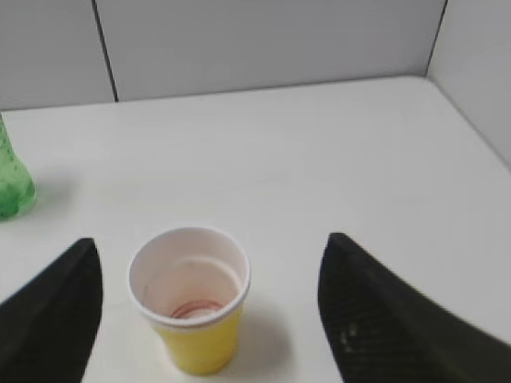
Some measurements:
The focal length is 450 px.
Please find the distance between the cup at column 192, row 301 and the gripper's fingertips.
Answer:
19.8 cm
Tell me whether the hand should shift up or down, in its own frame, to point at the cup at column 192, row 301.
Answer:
down
